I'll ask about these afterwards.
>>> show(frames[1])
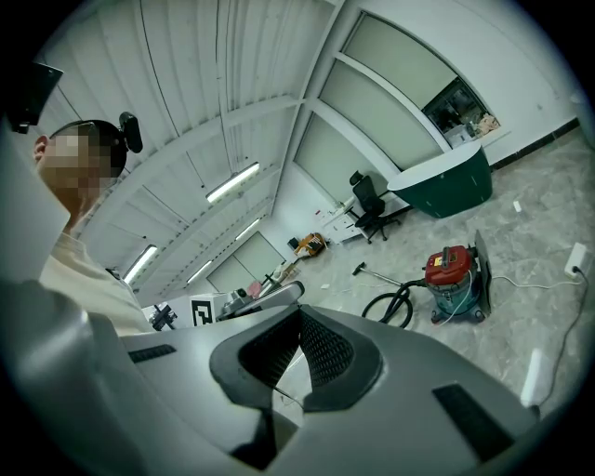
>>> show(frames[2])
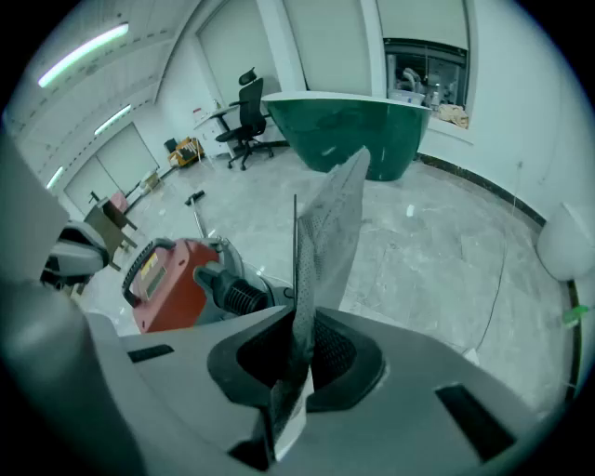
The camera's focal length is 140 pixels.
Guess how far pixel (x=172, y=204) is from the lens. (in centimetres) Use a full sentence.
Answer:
In camera coordinates, pixel (x=172, y=204) has a depth of 158cm.
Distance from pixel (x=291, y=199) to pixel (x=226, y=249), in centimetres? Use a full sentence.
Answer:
Pixel (x=291, y=199) lies at a distance from pixel (x=226, y=249) of about 71cm.
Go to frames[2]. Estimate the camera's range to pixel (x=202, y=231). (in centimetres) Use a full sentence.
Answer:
The distance between the lens and pixel (x=202, y=231) is 93cm.
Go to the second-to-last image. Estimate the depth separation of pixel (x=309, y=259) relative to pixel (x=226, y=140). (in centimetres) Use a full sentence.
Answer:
Subtracting the depth of pixel (x=226, y=140) from that of pixel (x=309, y=259) gives 359cm.
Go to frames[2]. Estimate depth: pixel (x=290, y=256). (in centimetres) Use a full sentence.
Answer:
The camera depth at pixel (x=290, y=256) is 68cm.
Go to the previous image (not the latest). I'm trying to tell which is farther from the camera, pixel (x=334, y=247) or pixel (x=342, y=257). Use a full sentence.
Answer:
When pixel (x=334, y=247) and pixel (x=342, y=257) are compared by camera distance, the farther is pixel (x=334, y=247).
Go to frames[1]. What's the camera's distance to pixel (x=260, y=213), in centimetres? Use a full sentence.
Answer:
The distance between the lens and pixel (x=260, y=213) is 560cm.
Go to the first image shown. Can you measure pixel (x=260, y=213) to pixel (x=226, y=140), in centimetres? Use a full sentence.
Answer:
The 3D distance between pixel (x=260, y=213) and pixel (x=226, y=140) comes to 407cm.
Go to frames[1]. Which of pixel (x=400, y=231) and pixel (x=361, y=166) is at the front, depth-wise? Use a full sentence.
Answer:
Of pixel (x=400, y=231) and pixel (x=361, y=166), the shallower in depth is pixel (x=400, y=231).
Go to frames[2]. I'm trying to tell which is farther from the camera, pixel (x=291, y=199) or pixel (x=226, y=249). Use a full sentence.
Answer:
Of the pair pixel (x=291, y=199) and pixel (x=226, y=249), the one farther out is pixel (x=291, y=199).
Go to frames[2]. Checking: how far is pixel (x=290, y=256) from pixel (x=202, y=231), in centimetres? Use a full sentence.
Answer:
Measured in 3D, the distance from pixel (x=290, y=256) to pixel (x=202, y=231) is 72cm.
